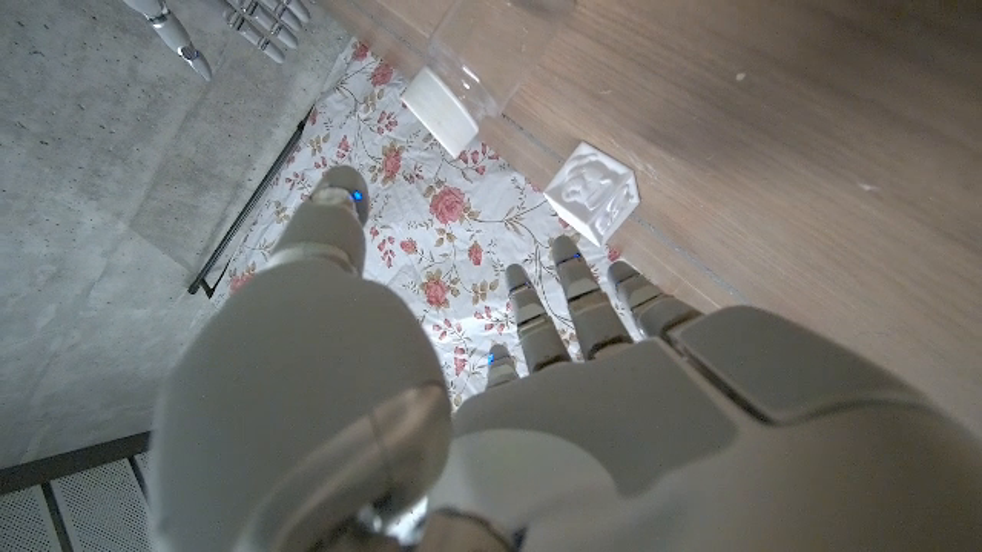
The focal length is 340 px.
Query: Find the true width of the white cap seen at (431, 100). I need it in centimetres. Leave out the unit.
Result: 1.8
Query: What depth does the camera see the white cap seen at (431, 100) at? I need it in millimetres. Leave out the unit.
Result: 152
